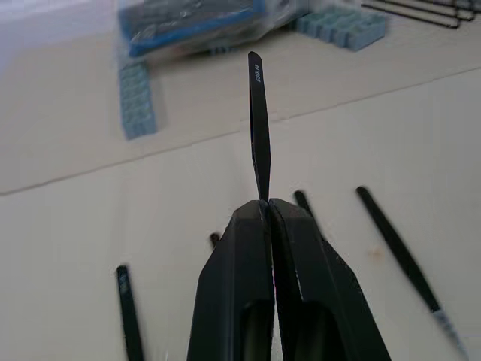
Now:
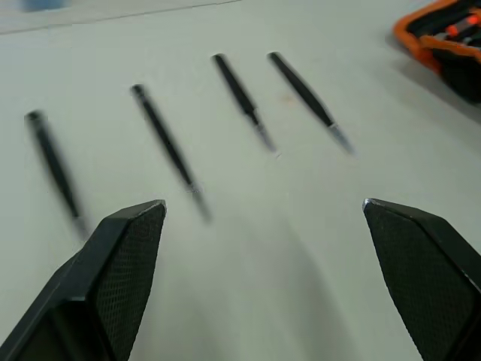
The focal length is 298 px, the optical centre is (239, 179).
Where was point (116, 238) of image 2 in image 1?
on the gripper
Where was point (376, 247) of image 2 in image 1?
on the gripper
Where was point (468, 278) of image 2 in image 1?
on the gripper
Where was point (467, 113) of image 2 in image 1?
out of view
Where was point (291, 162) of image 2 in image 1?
out of view
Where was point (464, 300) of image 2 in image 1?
on the gripper
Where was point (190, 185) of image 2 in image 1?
out of view
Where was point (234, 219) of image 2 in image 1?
out of view
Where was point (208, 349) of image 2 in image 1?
out of view
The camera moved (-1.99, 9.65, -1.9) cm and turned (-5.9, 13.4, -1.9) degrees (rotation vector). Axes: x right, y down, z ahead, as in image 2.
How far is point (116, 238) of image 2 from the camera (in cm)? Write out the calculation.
In image 1: it moves with the camera, so can't triangulate
Depth by eye ≈ 6.7 cm
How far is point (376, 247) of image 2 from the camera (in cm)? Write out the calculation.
In image 1: it moves with the camera, so can't triangulate
Depth by eye ≈ 9.4 cm
